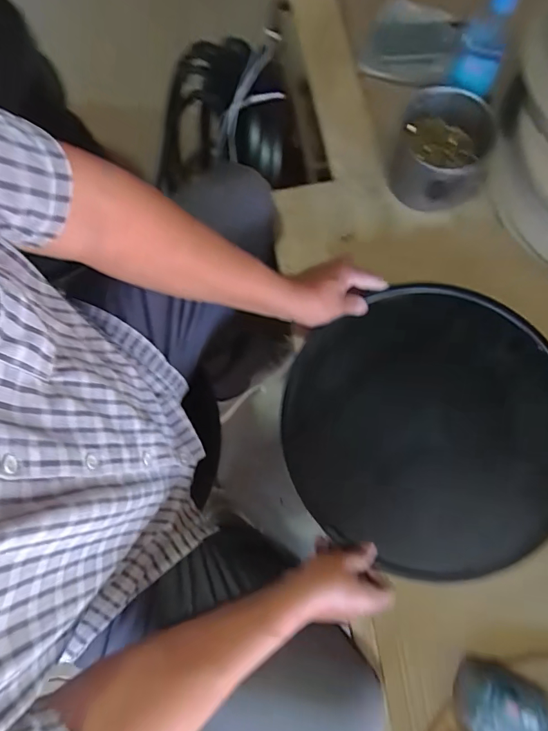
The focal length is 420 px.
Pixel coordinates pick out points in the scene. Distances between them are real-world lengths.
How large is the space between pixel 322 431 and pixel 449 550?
214 mm

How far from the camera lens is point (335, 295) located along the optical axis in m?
0.542

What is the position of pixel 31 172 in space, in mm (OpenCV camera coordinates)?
(-173, -135, 318)

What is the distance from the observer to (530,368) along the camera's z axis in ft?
1.779

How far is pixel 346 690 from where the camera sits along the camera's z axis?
0.395 m

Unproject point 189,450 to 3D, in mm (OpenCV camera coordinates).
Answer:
(-100, 104, 489)

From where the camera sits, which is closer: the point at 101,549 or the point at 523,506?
the point at 101,549

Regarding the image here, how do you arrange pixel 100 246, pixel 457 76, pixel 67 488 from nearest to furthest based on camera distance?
pixel 67 488 < pixel 100 246 < pixel 457 76

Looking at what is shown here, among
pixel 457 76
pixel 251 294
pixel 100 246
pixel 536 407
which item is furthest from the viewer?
pixel 457 76

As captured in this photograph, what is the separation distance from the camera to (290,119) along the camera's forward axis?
733 millimetres

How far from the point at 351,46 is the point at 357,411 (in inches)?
26.23

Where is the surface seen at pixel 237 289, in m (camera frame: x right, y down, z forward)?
(-0.040, -0.080, 0.476)

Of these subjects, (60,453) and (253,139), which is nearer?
(60,453)

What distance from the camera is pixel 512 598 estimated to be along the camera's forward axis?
0.493 metres

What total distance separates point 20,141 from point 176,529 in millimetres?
392

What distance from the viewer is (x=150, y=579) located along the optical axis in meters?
0.436

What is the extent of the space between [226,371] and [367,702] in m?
0.605

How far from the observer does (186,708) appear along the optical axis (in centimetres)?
30.4

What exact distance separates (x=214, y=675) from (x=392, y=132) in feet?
2.455

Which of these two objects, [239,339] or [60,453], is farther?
[239,339]

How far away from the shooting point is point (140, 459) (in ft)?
1.287

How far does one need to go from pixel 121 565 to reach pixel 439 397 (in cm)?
42.0

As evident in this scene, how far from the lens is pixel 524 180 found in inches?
23.78
